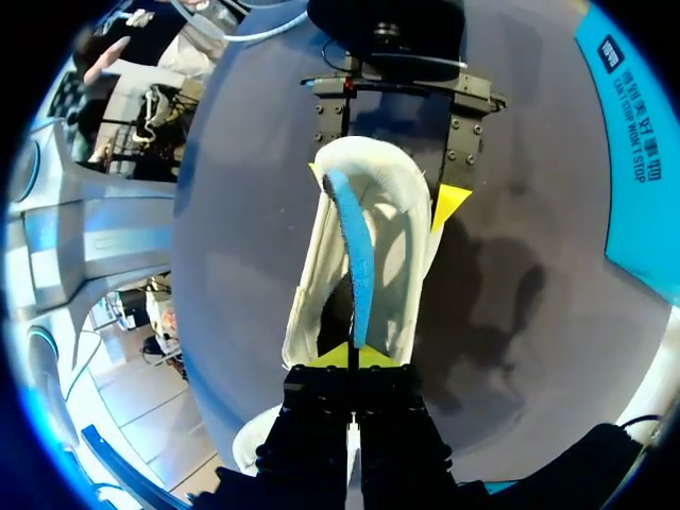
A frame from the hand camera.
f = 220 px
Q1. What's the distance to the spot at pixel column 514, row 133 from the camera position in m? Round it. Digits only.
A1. 0.15

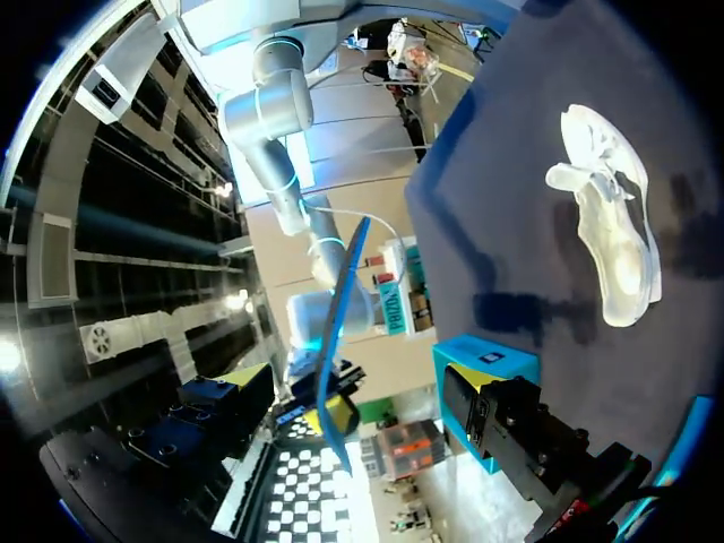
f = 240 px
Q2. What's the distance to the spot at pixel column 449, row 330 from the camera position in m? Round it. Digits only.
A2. 0.90

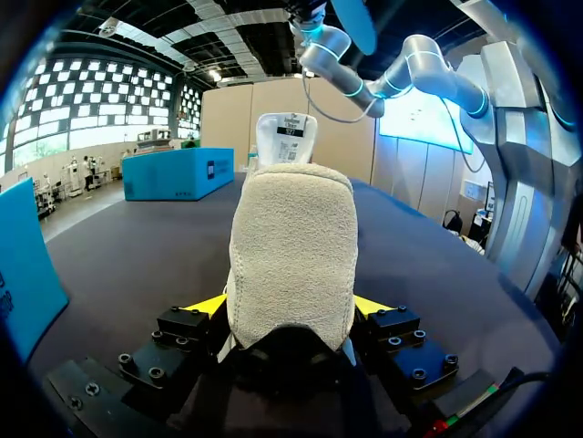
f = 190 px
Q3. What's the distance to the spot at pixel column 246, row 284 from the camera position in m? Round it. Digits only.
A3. 0.08

